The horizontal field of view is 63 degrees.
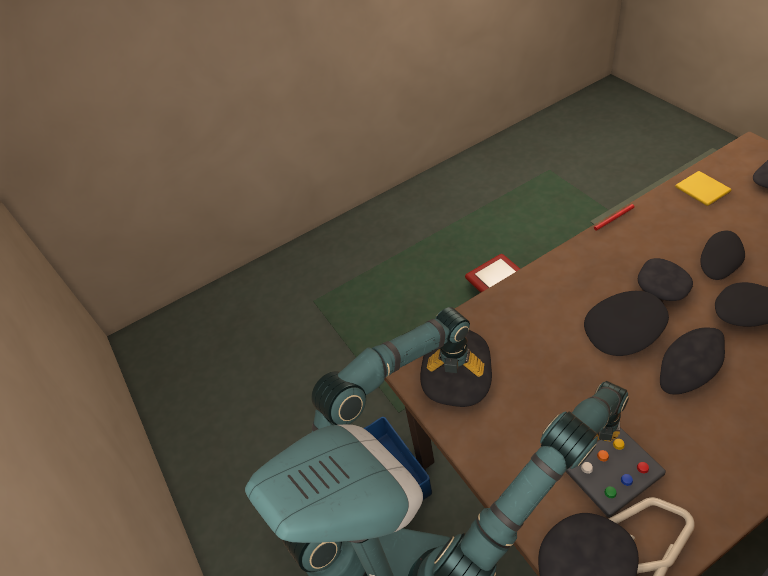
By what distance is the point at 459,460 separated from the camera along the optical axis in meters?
1.889

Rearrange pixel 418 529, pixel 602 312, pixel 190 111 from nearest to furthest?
1. pixel 602 312
2. pixel 418 529
3. pixel 190 111

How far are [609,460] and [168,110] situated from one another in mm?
2386

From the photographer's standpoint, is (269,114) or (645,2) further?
(645,2)

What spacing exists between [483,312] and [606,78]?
9.801ft

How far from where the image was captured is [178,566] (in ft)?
7.317

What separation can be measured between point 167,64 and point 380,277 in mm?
1505

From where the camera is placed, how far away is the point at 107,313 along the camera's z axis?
3.384 meters

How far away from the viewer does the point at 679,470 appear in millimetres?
1778

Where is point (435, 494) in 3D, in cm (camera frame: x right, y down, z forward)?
(21.7, 87.0, 262.2)

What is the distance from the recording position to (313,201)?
145.54 inches

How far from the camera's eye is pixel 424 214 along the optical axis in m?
3.776

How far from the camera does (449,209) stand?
12.385 feet

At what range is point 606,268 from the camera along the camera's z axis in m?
2.305

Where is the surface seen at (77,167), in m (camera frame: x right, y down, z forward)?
(-1.392, -0.547, 2.826)

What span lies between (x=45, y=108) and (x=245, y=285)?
137.5 cm

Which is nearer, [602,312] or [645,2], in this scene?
[602,312]

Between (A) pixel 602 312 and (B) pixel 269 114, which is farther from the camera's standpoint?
(B) pixel 269 114

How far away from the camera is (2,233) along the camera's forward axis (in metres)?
2.432

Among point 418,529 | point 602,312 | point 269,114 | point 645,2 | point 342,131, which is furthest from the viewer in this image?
point 645,2

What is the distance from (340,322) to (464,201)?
1.132 meters

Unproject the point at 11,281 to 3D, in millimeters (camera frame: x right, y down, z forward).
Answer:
(-1299, -23, 2170)

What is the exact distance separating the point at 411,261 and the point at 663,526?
209.2 centimetres
